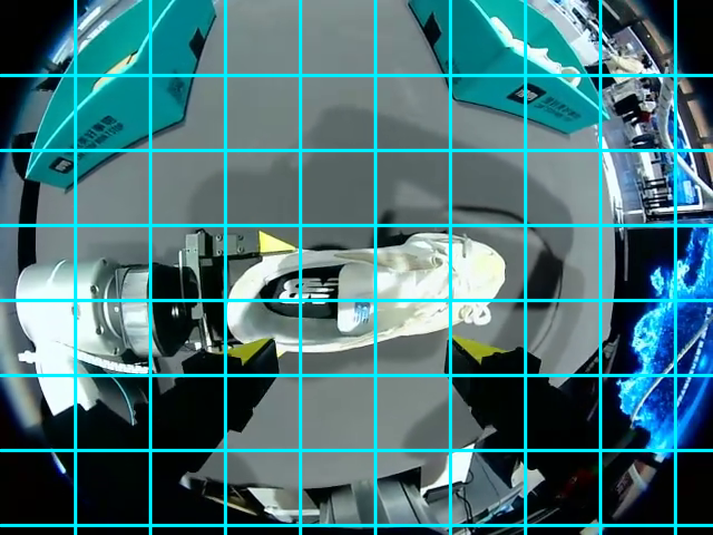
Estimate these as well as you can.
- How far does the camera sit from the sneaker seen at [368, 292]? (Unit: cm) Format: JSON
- {"value_cm": 18.8}
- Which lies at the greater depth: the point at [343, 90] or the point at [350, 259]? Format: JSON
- {"value": "point at [343, 90]"}
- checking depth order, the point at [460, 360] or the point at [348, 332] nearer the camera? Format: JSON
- {"value": "point at [460, 360]"}
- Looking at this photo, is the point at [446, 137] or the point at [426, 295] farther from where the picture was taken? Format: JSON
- {"value": "point at [446, 137]"}
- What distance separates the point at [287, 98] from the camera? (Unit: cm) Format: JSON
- {"value_cm": 24.4}
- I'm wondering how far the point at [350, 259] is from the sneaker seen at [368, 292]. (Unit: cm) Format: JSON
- {"value_cm": 3.5}
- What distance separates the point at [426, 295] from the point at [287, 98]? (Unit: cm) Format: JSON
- {"value_cm": 28.4}
